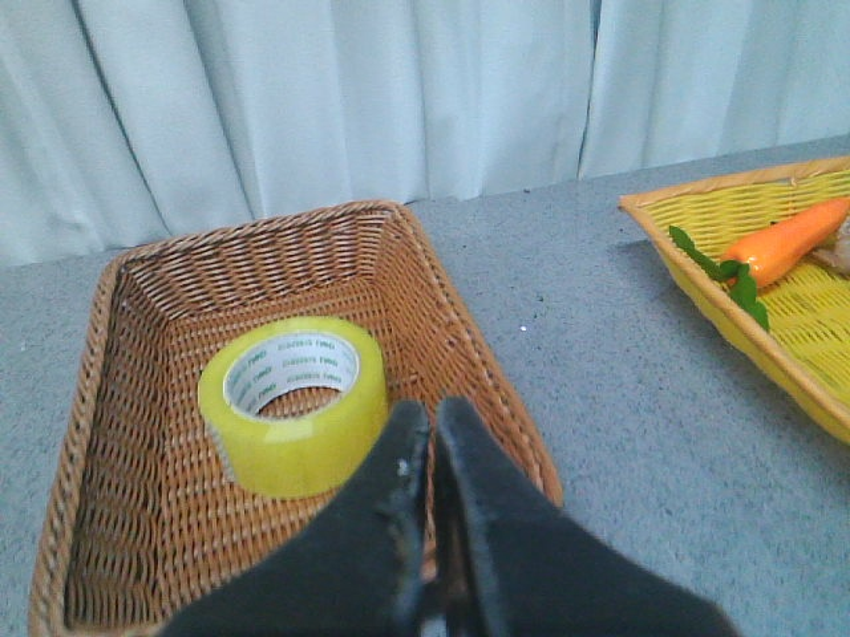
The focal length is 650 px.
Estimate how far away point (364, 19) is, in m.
0.562
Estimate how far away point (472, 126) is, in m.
0.648
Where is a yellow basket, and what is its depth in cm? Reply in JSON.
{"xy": [777, 193], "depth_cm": 54.6}
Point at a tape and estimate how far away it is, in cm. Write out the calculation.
Position in the image: (299, 457)
Endpoints: (208, 429), (384, 385)
Size in the image = √((384 − 208)² + (429 − 385)²) = 181 px
True size ≈ 10.1 cm
Depth = focal length × true size ÷ size in the image = 650 × 10.1 ÷ 181 = 36.3 cm
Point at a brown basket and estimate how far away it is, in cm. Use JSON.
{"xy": [149, 527], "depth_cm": 37.0}
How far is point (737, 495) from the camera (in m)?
0.381
